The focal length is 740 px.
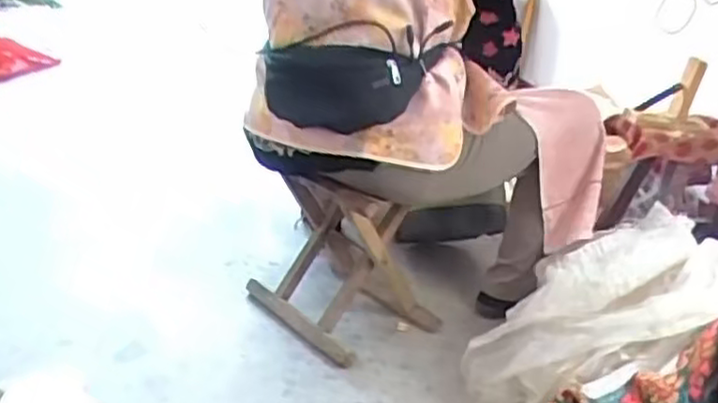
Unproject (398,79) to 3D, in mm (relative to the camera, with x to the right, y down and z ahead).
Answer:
(64, -198, 1192)

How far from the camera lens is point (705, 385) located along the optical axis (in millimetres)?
250

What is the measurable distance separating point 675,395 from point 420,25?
1.034m

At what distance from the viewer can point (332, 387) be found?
1.365 metres

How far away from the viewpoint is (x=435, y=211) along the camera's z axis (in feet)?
5.609

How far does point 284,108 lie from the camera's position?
1276 mm

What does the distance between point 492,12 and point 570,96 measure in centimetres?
28.1

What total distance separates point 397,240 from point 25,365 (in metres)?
1.025

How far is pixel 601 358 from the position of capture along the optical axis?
1.171 m

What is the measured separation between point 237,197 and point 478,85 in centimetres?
71.4

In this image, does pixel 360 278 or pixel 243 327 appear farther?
pixel 360 278

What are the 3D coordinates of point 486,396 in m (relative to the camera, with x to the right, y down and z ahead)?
(0.221, 0.338, 1.276)

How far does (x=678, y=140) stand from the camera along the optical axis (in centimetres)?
162.6

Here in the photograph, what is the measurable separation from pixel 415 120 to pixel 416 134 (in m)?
0.035

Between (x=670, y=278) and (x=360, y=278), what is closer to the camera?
(x=670, y=278)

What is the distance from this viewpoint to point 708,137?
1608 millimetres

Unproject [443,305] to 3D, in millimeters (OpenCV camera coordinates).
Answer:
(199, 243, 1731)

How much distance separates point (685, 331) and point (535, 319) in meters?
0.236

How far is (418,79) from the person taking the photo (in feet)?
3.939

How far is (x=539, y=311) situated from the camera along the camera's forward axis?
124.9cm

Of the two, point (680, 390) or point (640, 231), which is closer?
point (680, 390)

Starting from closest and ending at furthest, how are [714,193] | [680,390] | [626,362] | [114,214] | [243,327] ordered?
1. [680,390]
2. [626,362]
3. [243,327]
4. [714,193]
5. [114,214]

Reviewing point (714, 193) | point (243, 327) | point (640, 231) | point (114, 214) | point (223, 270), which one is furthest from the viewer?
point (114, 214)
